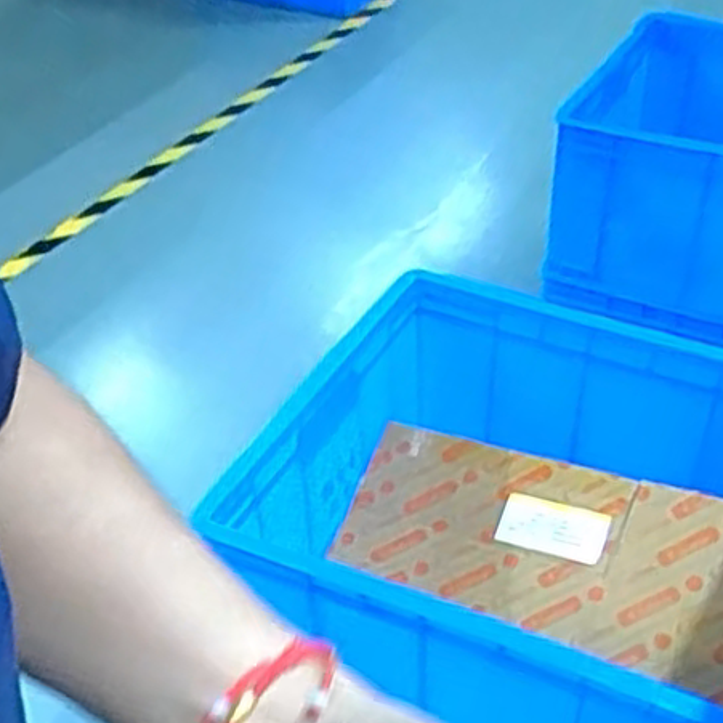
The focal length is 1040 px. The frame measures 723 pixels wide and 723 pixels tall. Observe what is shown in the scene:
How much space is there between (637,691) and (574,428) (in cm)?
41.6

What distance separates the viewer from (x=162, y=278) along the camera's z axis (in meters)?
2.163

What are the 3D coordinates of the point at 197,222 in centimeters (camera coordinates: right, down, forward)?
(-34.2, -28.5, 226.0)

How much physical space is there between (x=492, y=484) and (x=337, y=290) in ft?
3.544

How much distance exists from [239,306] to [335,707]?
189.3cm

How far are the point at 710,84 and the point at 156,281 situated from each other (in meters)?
1.108

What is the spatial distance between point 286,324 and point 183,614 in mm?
1812

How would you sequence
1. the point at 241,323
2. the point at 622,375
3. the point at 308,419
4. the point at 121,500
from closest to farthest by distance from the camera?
the point at 121,500 → the point at 308,419 → the point at 622,375 → the point at 241,323

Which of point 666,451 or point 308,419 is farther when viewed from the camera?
point 666,451

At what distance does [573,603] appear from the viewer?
2.983 ft

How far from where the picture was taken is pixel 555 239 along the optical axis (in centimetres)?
145.9

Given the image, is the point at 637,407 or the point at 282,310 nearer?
the point at 637,407

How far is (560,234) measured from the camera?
1.456 metres

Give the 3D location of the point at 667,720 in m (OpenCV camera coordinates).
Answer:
(0.208, 0.242, 0.672)

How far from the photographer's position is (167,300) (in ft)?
7.007

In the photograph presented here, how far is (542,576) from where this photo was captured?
3.038ft

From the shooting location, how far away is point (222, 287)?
2.181 meters

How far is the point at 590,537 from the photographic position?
937 mm

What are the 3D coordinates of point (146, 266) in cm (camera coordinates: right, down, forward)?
(-43.2, -18.4, 216.0)

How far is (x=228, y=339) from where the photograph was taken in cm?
211.1

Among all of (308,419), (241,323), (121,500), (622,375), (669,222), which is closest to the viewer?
(121,500)

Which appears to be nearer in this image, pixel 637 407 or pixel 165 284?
pixel 637 407

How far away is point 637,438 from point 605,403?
48 millimetres
